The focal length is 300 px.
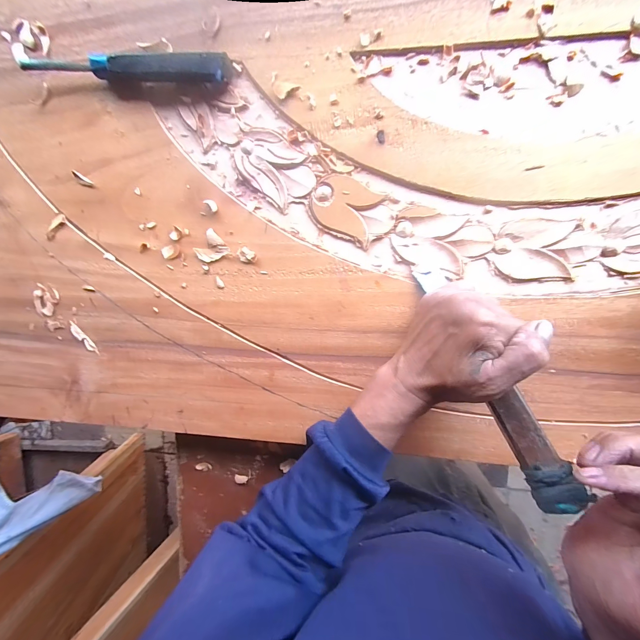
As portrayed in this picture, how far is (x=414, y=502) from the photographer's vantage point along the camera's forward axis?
0.405 meters

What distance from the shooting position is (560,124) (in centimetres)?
27.8

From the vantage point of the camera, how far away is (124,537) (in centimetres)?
127.0

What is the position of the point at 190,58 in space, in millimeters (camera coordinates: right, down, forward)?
(-127, -256, 292)

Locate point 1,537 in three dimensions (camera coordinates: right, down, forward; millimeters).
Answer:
(-597, 407, 558)

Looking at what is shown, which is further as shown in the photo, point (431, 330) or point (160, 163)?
point (160, 163)

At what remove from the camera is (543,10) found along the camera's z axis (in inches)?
10.41

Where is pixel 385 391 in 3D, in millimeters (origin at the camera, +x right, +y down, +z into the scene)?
(61, 67, 277)

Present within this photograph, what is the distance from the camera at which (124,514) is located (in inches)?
50.22

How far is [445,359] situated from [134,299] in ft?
1.113

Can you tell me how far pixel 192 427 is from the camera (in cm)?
35.6

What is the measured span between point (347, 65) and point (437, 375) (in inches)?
12.13

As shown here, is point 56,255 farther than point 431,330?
Yes

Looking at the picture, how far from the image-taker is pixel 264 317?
333 mm

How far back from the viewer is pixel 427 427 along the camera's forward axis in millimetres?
320

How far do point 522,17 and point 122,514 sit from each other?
1793mm

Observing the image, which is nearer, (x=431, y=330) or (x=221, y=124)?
(x=431, y=330)

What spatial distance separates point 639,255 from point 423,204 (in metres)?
0.205

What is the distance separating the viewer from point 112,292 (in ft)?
1.152

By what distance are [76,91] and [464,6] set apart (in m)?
0.409

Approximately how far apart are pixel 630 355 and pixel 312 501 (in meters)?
0.332

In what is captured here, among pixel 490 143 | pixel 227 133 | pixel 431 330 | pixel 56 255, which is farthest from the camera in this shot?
pixel 56 255

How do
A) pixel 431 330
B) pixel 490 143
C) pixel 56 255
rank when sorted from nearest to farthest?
pixel 431 330 → pixel 490 143 → pixel 56 255
